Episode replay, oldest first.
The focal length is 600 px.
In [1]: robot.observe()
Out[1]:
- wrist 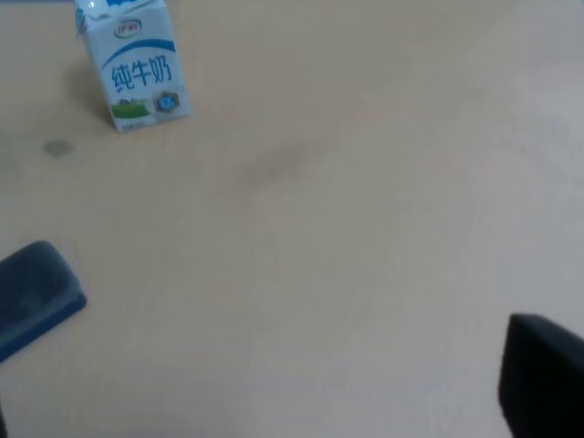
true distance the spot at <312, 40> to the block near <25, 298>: 0.354 metres
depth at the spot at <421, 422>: 0.364 metres
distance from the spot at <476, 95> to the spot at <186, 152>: 0.263 metres
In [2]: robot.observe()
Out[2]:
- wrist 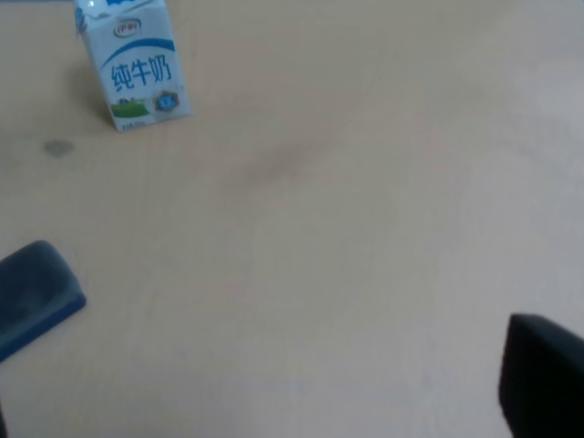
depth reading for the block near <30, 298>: 0.402 metres
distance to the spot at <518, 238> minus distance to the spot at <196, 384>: 0.065 metres
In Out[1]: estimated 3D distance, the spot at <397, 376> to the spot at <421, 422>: 0.032 metres
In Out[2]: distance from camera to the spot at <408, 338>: 0.398 metres
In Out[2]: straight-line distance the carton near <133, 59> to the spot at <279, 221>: 0.171 metres
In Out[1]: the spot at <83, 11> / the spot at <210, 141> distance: 0.135 metres
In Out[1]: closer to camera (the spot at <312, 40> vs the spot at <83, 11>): the spot at <83, 11>
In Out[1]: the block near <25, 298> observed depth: 0.403 metres
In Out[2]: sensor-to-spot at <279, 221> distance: 0.459 metres
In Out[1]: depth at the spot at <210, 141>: 0.511 metres
